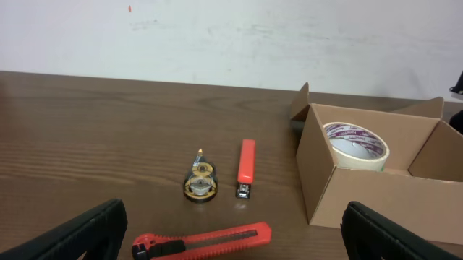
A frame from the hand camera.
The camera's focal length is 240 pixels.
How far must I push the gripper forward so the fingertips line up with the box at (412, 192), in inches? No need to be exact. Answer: 4 in.
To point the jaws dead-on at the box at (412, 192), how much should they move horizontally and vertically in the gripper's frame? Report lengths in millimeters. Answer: 182 mm right, 88 mm down.
